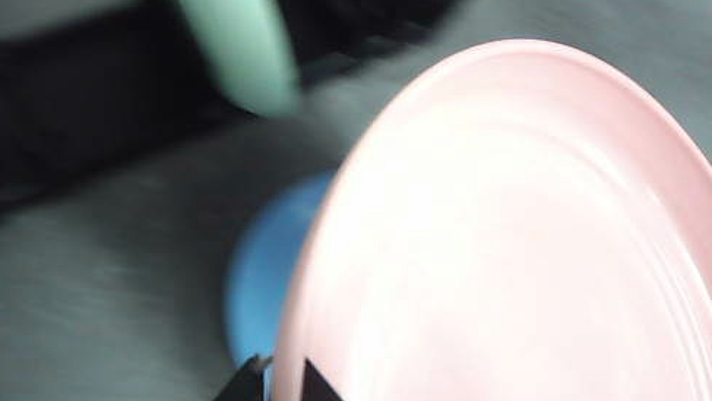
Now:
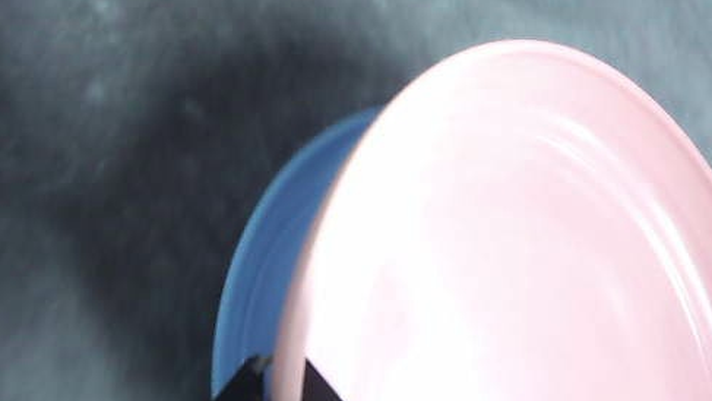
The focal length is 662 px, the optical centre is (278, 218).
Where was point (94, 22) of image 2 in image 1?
[151, 193]
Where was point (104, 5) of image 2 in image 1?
[154, 182]
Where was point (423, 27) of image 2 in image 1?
[339, 121]
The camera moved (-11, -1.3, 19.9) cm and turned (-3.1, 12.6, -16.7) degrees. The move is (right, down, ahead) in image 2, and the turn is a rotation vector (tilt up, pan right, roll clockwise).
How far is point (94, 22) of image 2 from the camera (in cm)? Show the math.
Match in image 1: (151, 193)
Lens distortion: small
Without the rotation = (151, 193) rotated by (3.1, -12.6, 16.7) degrees = (11, 94)
Shift in x = 11 - 94 = -83 px
Pixels from centre = 11 - 278 = -267 px
Depth = (focal length · move right - pixels from centre · move ahead) / shift = (662 · (-11) - (-267) · 19.9) / (-83) = (-7282 - (-5313.3)) / (-83) = -1968.7 / (-83) = 23.7 cm
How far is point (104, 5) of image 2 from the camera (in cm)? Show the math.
Match in image 1: (154, 182)
Lens distortion: small
Without the rotation = (154, 182) rotated by (3.1, -12.6, 16.7) degrees = (18, 84)
Shift in x = 18 - 104 = -86 px
Pixels from centre = 18 - 278 = -260 px
Depth = (focal length · move right - pixels from centre · move ahead) / shift = (662 · (-11) - (-260) · 19.9) / (-86) = (-7282 - (-5174)) / (-86) = -2108 / (-86) = 24.5 cm
